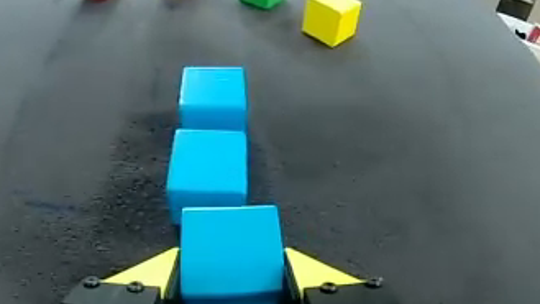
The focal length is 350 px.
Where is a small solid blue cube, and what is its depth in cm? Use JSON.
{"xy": [212, 94], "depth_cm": 15.8}
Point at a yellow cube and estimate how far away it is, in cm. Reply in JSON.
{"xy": [334, 12], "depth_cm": 22.4}
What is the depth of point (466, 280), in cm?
12.2
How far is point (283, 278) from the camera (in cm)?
9.4
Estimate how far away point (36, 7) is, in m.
0.28
